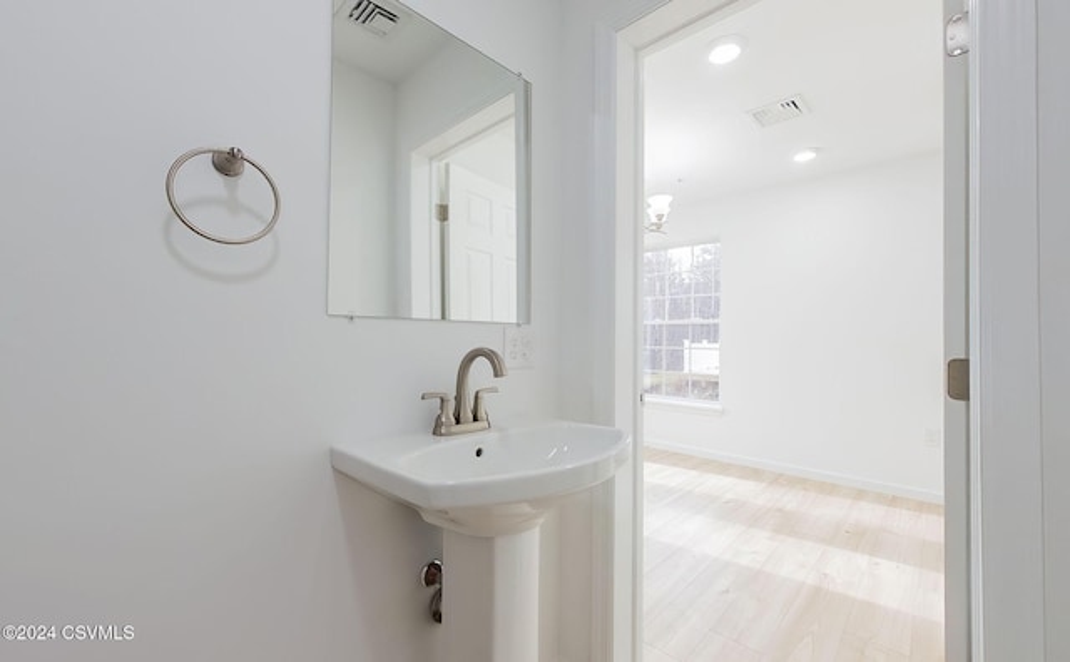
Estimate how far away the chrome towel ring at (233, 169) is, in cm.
80.3
